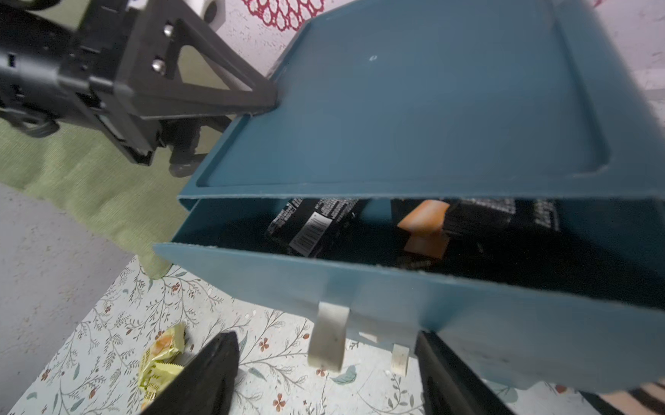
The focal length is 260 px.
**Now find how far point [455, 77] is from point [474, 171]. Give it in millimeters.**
60 mm

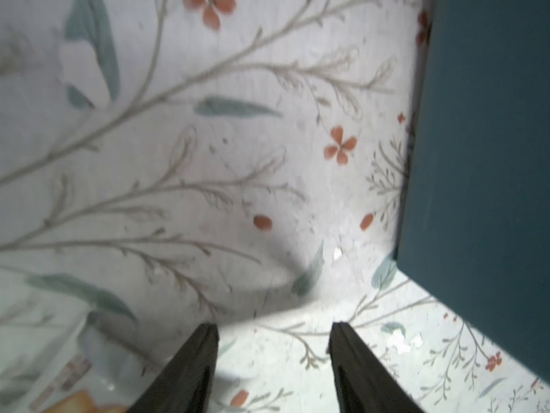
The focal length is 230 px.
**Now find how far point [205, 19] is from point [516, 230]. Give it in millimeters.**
105 mm

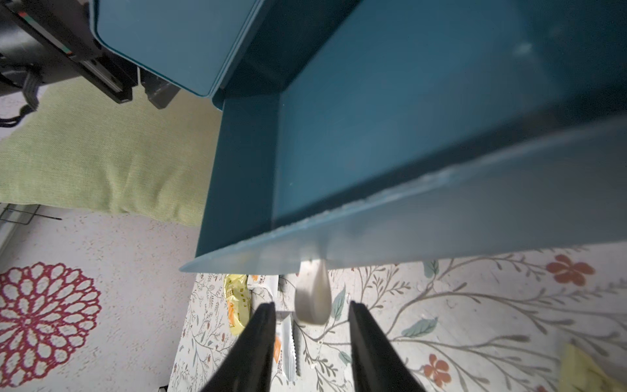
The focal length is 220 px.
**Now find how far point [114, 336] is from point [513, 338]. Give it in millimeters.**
742 mm

